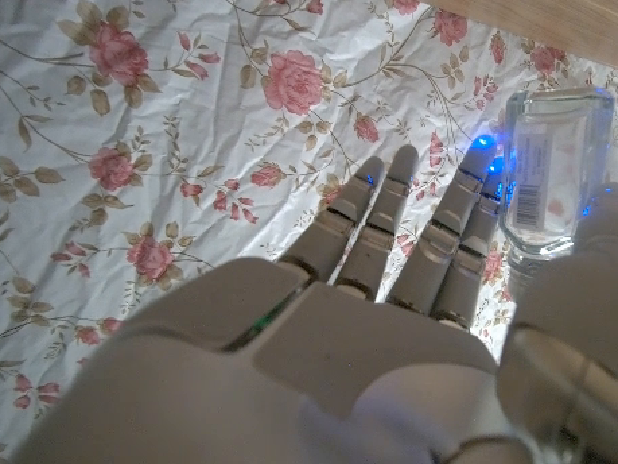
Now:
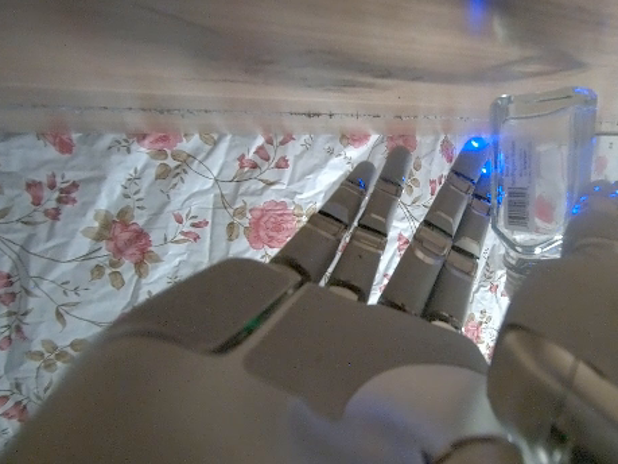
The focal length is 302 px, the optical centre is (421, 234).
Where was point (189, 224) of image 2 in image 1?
[196, 54]
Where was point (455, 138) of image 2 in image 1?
[509, 35]
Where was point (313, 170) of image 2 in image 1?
[349, 27]
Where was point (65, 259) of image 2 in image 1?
[35, 56]
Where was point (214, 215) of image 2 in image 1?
[228, 51]
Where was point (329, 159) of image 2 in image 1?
[369, 19]
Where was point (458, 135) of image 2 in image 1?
[513, 31]
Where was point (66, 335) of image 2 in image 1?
[31, 158]
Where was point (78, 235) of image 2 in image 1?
[55, 28]
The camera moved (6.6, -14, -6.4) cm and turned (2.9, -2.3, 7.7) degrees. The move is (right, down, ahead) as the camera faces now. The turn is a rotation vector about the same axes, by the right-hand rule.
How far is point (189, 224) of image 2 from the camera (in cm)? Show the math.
Same point in image 1: (196, 54)
Lens distortion: small, but non-square pixels can throw off triangulation
Depth ≈ 47.4 cm
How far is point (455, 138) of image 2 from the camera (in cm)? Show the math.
Same point in image 1: (509, 35)
Lens distortion: small, but non-square pixels can throw off triangulation
Depth ≈ 61.6 cm
